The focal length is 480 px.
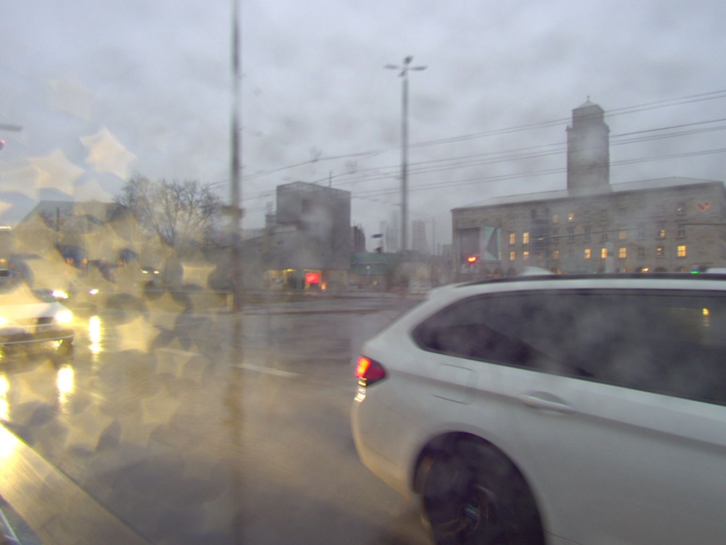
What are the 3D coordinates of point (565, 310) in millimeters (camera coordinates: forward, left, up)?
(2307, -991, -178)

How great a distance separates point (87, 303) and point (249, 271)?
45962mm

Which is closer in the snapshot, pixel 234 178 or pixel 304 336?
pixel 304 336

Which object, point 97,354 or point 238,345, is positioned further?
point 238,345

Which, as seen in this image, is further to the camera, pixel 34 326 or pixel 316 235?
pixel 316 235

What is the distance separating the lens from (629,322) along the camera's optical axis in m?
2.14

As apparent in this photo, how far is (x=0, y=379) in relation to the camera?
10.5 m

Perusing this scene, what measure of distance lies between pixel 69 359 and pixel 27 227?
3346 cm

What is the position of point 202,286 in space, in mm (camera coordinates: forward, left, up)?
(75941, 25197, -2116)

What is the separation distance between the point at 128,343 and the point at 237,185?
9314mm

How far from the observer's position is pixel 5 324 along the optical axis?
1066cm

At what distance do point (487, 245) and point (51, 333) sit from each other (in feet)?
183

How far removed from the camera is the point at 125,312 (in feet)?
74.1

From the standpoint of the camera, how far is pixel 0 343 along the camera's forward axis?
1062 centimetres

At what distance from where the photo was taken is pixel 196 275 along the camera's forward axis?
253 feet

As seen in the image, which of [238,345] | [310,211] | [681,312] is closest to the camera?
[681,312]

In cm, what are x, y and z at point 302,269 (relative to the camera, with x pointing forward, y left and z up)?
(6074, 762, 36)

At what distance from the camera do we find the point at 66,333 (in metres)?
11.2

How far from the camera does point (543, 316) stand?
2.40 m

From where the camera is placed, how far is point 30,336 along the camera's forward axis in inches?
432

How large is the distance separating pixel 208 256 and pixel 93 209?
46.0 metres

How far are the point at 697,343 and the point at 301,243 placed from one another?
194 feet

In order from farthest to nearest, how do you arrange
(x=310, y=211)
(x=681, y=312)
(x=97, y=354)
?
1. (x=310, y=211)
2. (x=97, y=354)
3. (x=681, y=312)
